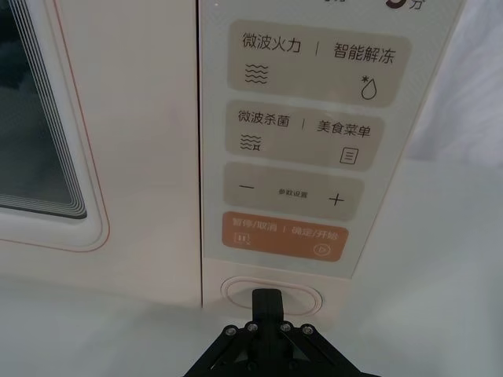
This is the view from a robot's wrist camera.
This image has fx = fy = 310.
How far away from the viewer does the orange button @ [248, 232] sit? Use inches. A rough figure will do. 6 in from the camera.
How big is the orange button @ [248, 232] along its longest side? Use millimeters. close to 59 mm
